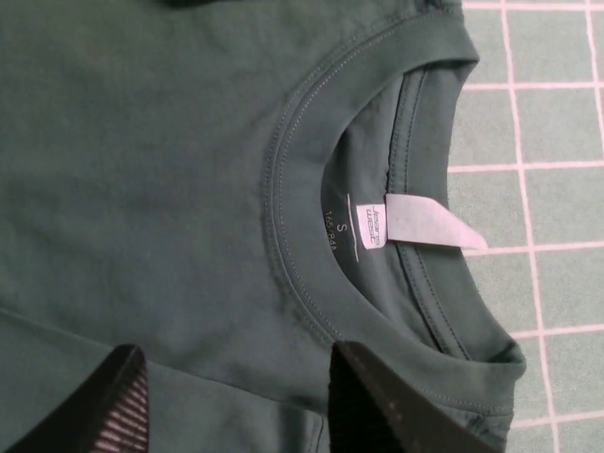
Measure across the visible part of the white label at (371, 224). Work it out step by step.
True size ~ 2.0 cm
Edge pixels: (370, 205), (374, 248)
Size in pixels = sqrt((374 - 370)**2 + (248 - 205)**2) = 43 px
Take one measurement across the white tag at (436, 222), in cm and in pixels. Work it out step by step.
True size ~ 1.9 cm
Edge pixels: (434, 243), (438, 203)
Size in pixels = sqrt((438 - 434)**2 + (243 - 203)**2) = 40 px
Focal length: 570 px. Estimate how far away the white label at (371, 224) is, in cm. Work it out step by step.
Distance = focal length * true size / size in pixels = 570 * 2.0 / 43 = 26.5 cm
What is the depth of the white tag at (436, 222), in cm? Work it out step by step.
Distance = focal length * true size / size in pixels = 570 * 1.9 / 40 = 27.1 cm
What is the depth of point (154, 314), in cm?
24.4
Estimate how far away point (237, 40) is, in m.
0.264
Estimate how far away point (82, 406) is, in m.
0.088
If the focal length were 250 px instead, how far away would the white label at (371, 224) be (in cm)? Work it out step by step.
Distance = focal length * true size / size in pixels = 250 * 2.0 / 43 = 11.6 cm
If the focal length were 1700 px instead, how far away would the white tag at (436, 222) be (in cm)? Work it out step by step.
Distance = focal length * true size / size in pixels = 1700 * 1.9 / 40 = 80.8 cm
